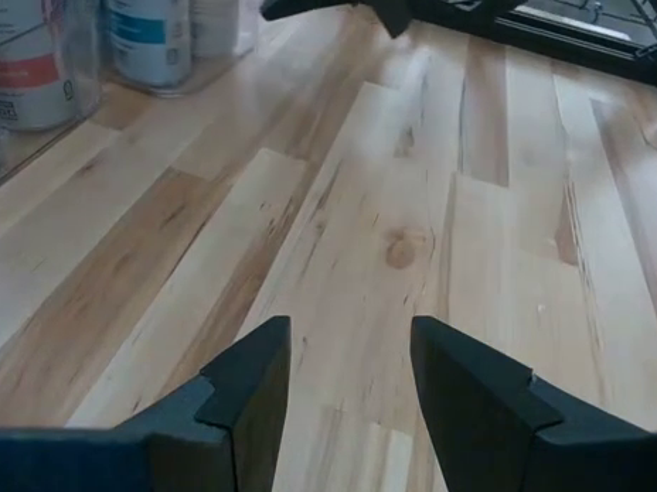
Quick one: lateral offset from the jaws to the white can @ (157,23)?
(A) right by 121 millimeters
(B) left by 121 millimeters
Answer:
B
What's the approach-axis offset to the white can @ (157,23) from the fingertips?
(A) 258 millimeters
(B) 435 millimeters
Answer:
A
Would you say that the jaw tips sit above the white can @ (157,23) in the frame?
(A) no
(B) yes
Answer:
A
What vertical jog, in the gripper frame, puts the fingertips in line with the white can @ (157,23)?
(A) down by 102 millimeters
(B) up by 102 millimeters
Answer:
B
